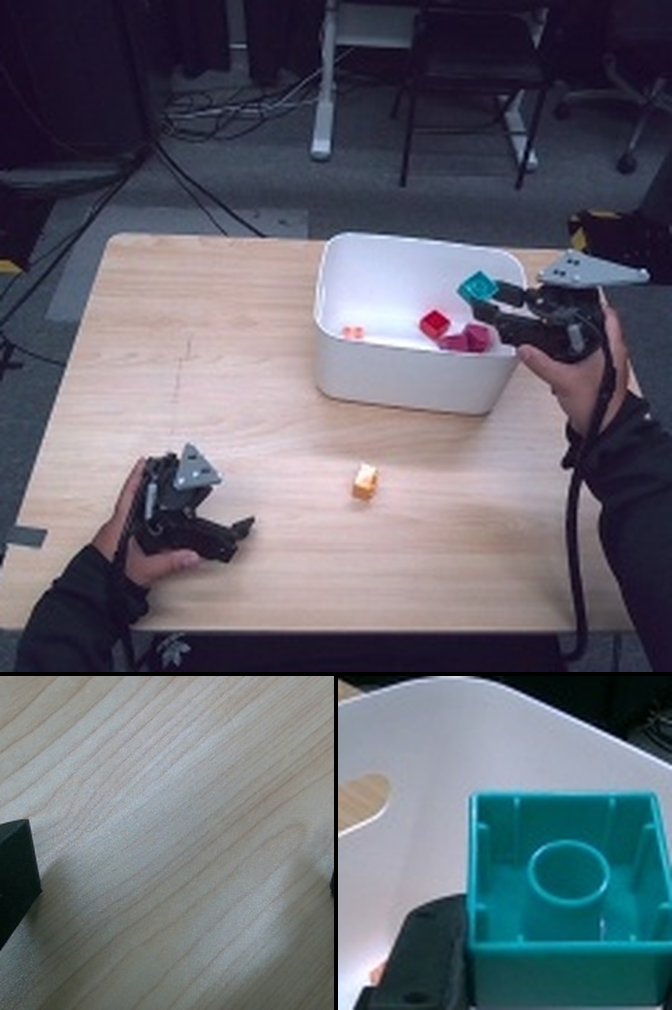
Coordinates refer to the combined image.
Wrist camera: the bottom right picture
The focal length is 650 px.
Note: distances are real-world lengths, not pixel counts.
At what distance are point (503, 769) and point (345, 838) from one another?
0.08 metres

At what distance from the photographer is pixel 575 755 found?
276 millimetres

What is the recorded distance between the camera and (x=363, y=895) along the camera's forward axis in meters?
0.33

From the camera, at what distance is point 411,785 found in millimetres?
317

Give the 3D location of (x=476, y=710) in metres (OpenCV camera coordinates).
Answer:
(-0.013, -0.060, 0.302)

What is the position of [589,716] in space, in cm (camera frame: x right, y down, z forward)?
(21.5, -31.6, 166.4)

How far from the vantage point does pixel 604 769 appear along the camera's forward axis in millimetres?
267

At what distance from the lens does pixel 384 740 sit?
0.967 ft

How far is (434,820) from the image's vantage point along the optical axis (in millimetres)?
333

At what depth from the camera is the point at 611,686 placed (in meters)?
1.59

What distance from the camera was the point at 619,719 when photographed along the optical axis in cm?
172.3

